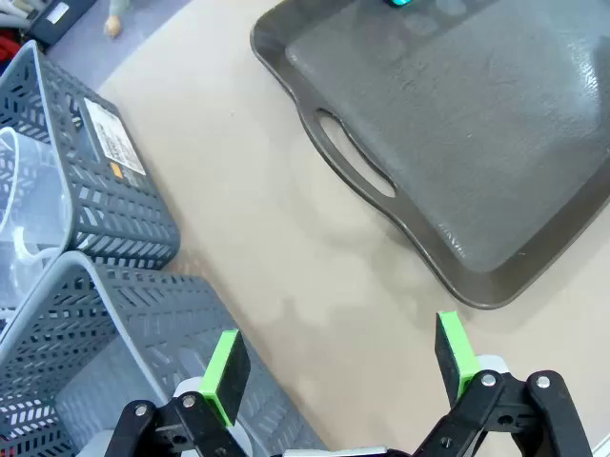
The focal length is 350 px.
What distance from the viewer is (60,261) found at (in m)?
0.150

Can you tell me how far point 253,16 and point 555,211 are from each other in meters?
0.314

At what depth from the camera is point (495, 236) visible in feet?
0.718

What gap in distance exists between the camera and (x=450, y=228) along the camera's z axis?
227 millimetres

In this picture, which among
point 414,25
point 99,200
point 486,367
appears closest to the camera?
point 486,367

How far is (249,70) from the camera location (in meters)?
0.280

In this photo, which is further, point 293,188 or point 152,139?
point 152,139

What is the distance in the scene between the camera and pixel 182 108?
29.3 cm

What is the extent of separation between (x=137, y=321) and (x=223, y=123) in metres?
0.188

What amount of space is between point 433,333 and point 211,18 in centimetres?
35.5

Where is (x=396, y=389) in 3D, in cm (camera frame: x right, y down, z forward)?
(6.5, 11.3, 22.9)

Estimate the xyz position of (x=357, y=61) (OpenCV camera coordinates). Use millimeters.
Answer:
(41, -139, 253)

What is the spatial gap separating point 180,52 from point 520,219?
0.342m

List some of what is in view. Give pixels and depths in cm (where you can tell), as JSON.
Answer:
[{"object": "grey mesh basket", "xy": [125, 224]}, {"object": "white label", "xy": [115, 142], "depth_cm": 25.9}]

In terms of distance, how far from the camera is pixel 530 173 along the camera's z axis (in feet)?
0.705

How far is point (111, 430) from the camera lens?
27.6 centimetres

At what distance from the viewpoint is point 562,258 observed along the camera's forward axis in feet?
0.683

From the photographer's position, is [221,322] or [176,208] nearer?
[221,322]
